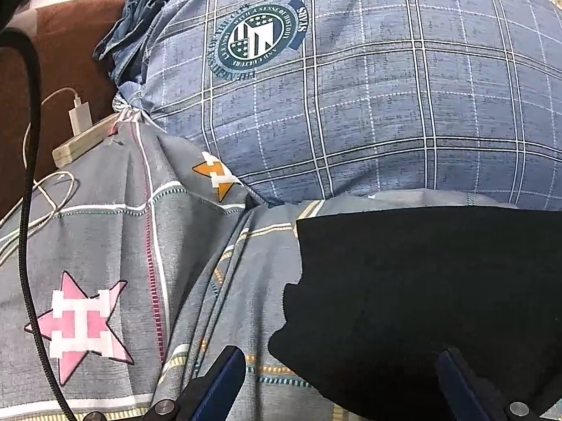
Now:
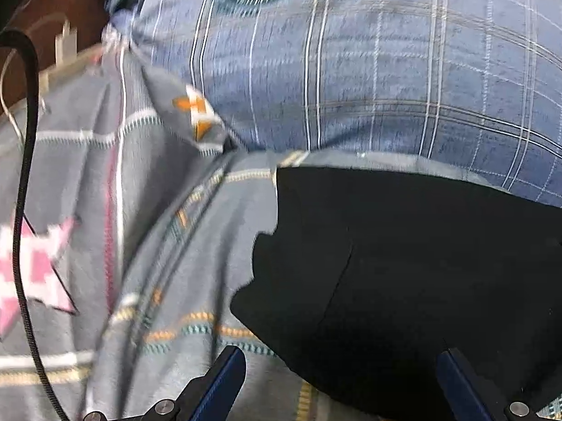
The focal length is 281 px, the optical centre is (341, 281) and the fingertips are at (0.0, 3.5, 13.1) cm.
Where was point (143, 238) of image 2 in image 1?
[185, 296]
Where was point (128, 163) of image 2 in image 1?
[162, 231]
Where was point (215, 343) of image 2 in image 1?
[258, 380]
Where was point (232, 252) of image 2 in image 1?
[265, 302]
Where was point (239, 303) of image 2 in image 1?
[275, 344]
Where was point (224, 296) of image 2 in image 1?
[262, 339]
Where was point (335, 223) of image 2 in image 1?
[352, 266]
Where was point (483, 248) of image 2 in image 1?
[489, 269]
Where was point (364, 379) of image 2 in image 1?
[387, 398]
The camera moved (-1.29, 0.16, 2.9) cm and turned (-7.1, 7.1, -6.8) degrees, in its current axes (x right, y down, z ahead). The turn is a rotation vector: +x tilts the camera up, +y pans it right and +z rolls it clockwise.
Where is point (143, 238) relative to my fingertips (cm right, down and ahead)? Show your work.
In image 1: (185, 296)
Lens distortion: too large to triangulate
Estimated depth ≈ 18.3 cm
Right of the camera ≈ -16.0 cm
Down from the camera ≈ -3.5 cm
Offset = (right, down, depth) - fingertips = (-16.0, -3.5, 18.3) - (0.0, 3.5, 13.1) = (-16.0, -7.0, 5.2) cm
Between the fingers? no
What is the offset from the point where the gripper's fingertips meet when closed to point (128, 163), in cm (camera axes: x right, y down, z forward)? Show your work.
In image 1: (162, 231)
Lens distortion: too large to triangulate
Estimated depth ≈ 17.0 cm
Right of the camera ≈ -17.9 cm
Down from the camera ≈ -10.0 cm
Offset = (right, down, depth) - fingertips = (-17.9, -10.0, 17.0) - (0.0, 3.5, 13.1) = (-17.9, -13.5, 3.9) cm
Between the fingers? no
